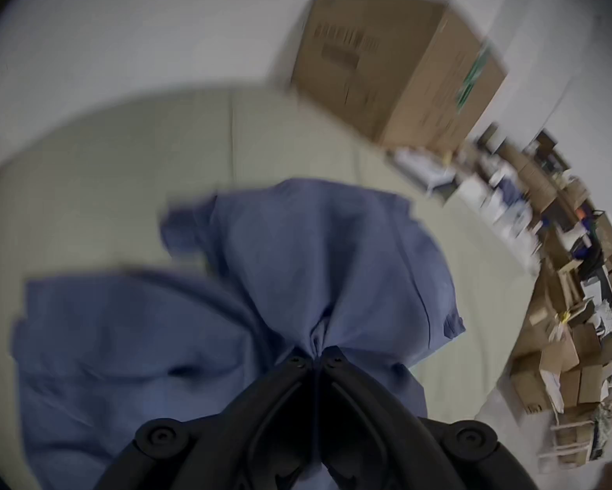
The distance between the camera and the point at (493, 182) comes out to 59.7 cm.
From where the picture was taken, the point at (257, 182) is about 34.7 cm away.
From the lens, the point at (386, 113) is about 49.5 cm away.
Measured from the camera, the point at (423, 88) is 44.3 cm away.
Out of the point at (149, 124) and the point at (144, 151), closest to the camera is the point at (144, 151).
Relative to the camera, the point at (275, 120) sits at a depth of 51.0 cm.
